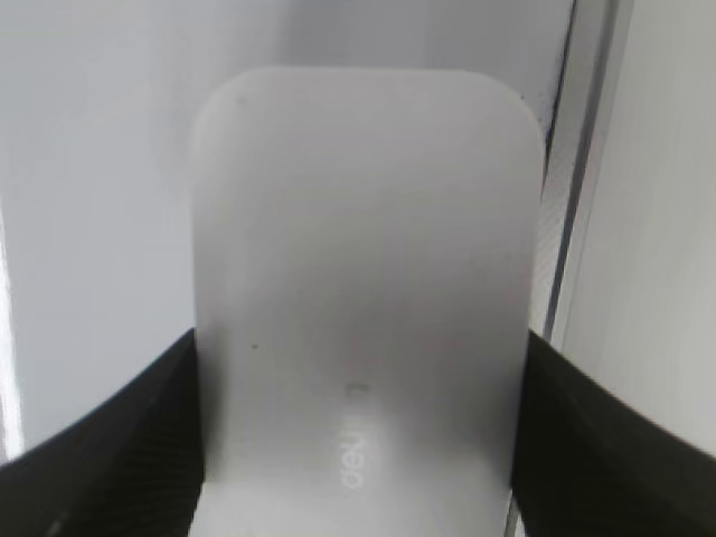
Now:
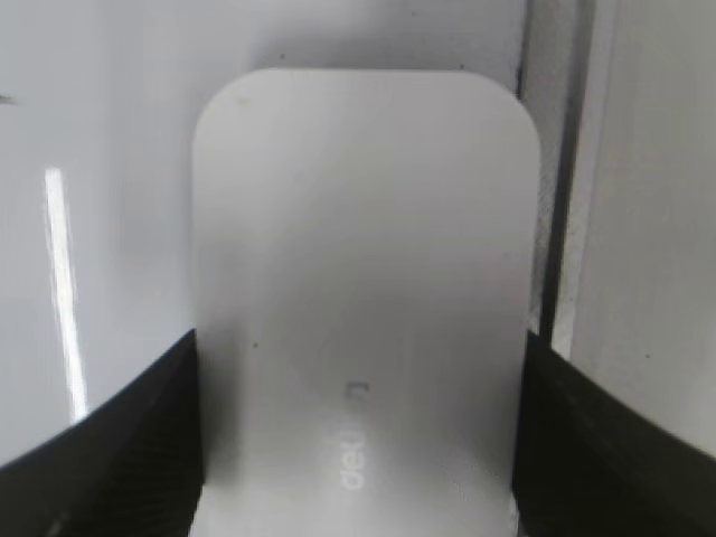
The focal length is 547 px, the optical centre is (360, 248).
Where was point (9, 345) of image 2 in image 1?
[158, 176]
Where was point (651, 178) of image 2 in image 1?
[646, 66]
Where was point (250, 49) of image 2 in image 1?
out of view
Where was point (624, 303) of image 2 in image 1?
[620, 158]
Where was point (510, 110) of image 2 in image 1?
moved
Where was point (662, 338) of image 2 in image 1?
[643, 185]
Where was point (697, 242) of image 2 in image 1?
[672, 114]
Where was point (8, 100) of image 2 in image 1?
out of view
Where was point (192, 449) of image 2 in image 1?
on the gripper
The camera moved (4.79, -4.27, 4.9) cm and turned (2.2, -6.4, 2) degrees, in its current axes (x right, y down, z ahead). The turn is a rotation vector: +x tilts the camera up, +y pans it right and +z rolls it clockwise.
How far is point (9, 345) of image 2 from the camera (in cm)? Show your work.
In image 1: (158, 176)
Lens distortion: small
With the camera's turn undone = (158, 176) rotated by (-2.2, 6.4, -2) degrees = (224, 205)
Parallax in x = 224 − 9 = 215 px
Pixels from centre = 224 − 360 = -136 px
Depth = (focal length × move right − pixels from centre × move ahead) / parallax = (547 × 4.79 − (-136) × 4.9) / 215 = (2620.13 − (-666.4)) / 215 = 3286.53 / 215 = 15.3 cm
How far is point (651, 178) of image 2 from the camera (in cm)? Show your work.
In image 1: (646, 66)
Lens distortion: small
With the camera's turn undone = (646, 66) rotated by (-2.2, 6.4, -2) degrees = (718, 66)
Parallax in y = 66 − 178 = -112 px
Pixels from centre = 66 − 248 = -182 px
Depth = (focal length × move down − pixels from centre × move ahead) / parallax = (547 × (-4.27) − (-182) × 4.9) / (-112) = (-2335.69 − (-891.8)) / (-112) = -1443.89 / (-112) = 12.9 cm
